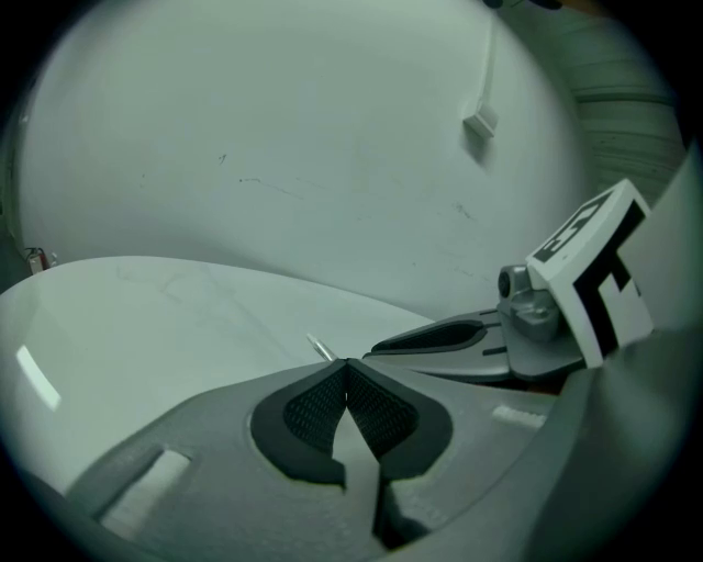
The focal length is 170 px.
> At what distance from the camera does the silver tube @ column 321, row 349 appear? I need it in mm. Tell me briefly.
213 millimetres or so.
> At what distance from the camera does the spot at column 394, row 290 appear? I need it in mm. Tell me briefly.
447 millimetres or so.
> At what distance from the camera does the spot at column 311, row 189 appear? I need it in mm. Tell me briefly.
313 millimetres or so.
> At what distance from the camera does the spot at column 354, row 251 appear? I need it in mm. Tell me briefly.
384 millimetres or so.
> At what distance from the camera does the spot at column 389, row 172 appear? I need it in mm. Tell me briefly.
323 millimetres or so.
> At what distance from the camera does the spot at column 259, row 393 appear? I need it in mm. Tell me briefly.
57 millimetres or so.
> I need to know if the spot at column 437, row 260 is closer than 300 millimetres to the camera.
No.
